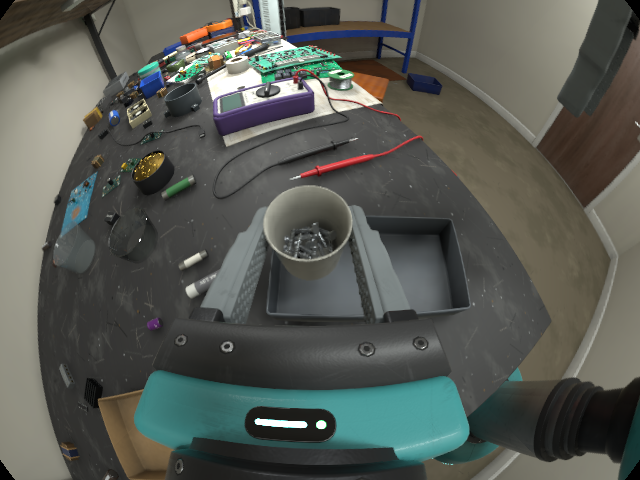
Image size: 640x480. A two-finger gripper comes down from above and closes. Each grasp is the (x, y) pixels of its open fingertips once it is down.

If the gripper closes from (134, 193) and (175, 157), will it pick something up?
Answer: Yes

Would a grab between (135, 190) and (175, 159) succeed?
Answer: Yes

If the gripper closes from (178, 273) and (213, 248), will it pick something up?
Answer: Yes

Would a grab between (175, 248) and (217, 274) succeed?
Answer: No

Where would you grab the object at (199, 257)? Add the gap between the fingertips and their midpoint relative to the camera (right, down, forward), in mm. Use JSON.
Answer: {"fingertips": [[192, 251], [198, 272]], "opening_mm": 30, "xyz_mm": [-144, 25, 243]}

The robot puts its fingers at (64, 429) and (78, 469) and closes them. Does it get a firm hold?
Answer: Yes

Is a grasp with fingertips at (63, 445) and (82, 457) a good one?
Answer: Yes

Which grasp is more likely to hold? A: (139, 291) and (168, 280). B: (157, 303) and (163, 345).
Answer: B

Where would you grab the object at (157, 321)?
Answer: [[154, 312], [160, 338]]

